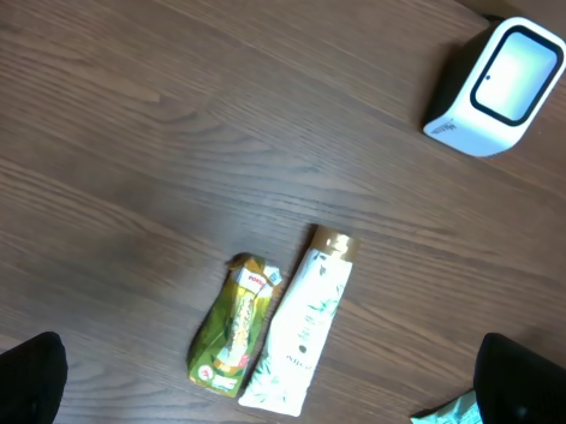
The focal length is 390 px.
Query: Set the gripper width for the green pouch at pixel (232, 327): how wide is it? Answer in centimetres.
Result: 5.8 centimetres
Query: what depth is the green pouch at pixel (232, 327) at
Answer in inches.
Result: 14.9 inches
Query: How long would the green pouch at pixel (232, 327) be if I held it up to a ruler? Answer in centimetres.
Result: 14.1 centimetres
